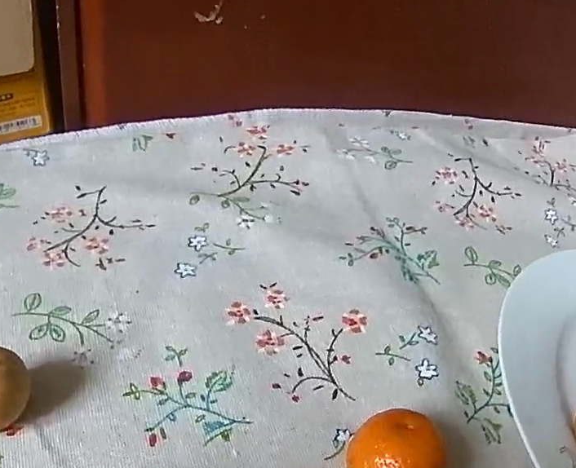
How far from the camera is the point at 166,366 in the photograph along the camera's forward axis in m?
0.209

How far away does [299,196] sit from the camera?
30.1cm

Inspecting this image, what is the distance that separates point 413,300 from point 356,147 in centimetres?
11.1

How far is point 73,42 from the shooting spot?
11.48 inches

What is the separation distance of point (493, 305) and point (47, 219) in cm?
20.5

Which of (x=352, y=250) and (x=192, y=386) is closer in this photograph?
(x=192, y=386)

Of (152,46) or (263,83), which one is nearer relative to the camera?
(152,46)

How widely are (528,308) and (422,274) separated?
2.00 inches

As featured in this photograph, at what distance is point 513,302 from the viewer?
25.1 centimetres

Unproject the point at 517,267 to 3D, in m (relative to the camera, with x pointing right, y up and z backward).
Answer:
(0.116, -0.011, -0.295)

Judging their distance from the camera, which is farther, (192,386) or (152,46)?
(152,46)

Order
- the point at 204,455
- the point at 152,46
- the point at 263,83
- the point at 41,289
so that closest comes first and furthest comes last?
1. the point at 204,455
2. the point at 41,289
3. the point at 152,46
4. the point at 263,83

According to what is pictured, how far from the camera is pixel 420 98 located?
0.371 metres

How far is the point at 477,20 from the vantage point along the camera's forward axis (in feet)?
1.123

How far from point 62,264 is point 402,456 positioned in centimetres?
15.6

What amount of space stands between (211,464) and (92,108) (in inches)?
8.36

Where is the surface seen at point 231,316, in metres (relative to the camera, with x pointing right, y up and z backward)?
(-0.022, -0.032, -0.234)

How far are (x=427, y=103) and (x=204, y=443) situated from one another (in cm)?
26.8

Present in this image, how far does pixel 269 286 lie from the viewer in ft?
0.820

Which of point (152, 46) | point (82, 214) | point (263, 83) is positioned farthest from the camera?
point (263, 83)

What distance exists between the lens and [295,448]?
19.2 centimetres

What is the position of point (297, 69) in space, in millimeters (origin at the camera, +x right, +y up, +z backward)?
(8, 93, -335)

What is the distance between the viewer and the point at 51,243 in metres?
0.251
